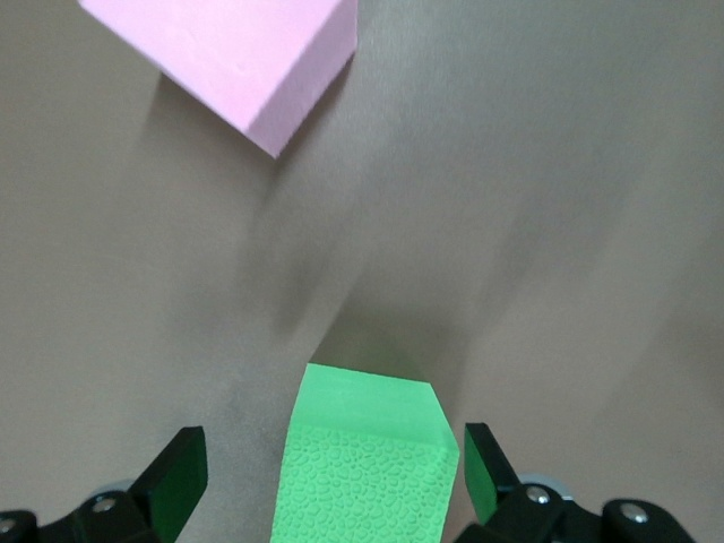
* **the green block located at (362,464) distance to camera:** 15.1 cm
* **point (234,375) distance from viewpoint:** 20.8 cm
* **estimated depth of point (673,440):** 21.7 cm
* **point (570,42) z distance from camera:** 19.1 cm
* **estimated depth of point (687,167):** 19.9 cm
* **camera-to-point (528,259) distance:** 20.3 cm
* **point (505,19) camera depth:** 19.0 cm
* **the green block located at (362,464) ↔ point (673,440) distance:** 17.0 cm
